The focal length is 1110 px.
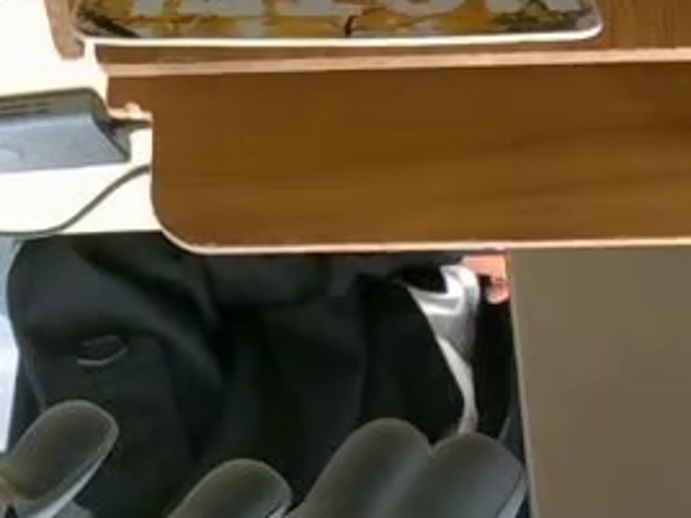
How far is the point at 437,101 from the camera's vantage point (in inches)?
7.91

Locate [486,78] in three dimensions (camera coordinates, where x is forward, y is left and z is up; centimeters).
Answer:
(20.3, -2.4, 3.2)

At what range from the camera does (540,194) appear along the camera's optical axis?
0.636ft

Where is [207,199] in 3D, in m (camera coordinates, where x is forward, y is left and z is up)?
(0.192, 0.024, 0.010)

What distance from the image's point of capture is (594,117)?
0.656ft

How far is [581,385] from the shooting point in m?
0.327

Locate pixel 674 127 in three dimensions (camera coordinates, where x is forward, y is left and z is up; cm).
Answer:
(19.9, -5.6, 2.2)

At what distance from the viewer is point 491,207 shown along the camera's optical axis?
0.193m

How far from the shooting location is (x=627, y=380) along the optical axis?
32.7 centimetres

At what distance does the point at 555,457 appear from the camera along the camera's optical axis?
31.4 centimetres

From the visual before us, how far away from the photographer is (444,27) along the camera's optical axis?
0.410 ft

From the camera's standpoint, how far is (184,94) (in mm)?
198
